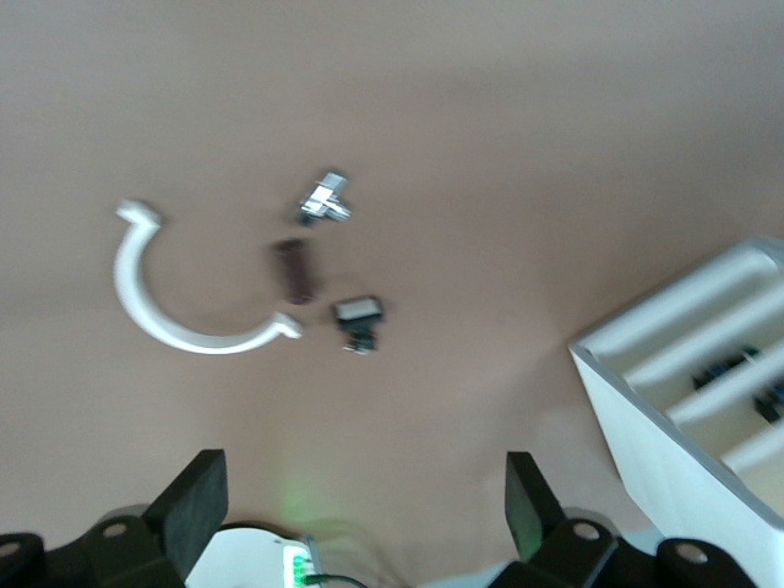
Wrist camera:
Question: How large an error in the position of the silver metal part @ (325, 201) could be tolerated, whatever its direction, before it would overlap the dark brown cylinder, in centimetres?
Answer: about 2.3 centimeters

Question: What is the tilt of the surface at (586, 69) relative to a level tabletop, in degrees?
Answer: about 0 deg

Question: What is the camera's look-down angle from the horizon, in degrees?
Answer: about 61 deg

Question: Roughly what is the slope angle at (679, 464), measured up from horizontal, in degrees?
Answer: about 88 deg

